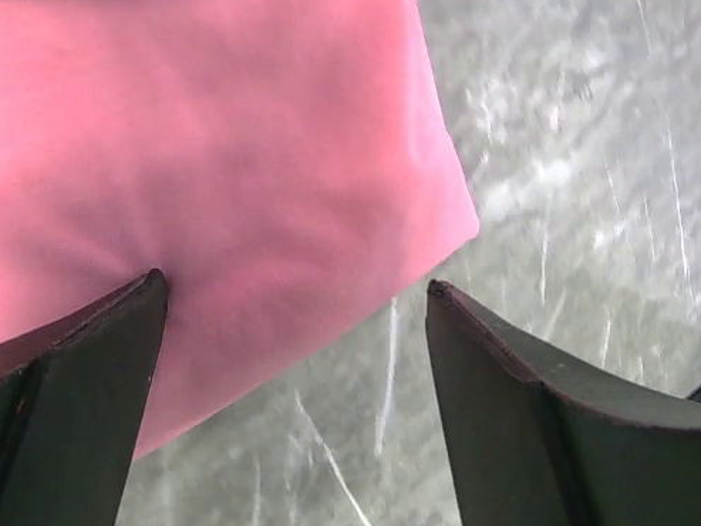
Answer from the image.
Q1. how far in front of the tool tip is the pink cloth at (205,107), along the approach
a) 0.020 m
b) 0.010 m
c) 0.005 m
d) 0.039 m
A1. d) 0.039 m

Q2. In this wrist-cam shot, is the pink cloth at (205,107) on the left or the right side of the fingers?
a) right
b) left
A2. b) left

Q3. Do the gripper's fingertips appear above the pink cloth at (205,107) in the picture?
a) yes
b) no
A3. b) no

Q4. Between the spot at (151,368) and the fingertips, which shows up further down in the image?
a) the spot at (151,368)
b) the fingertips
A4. a) the spot at (151,368)

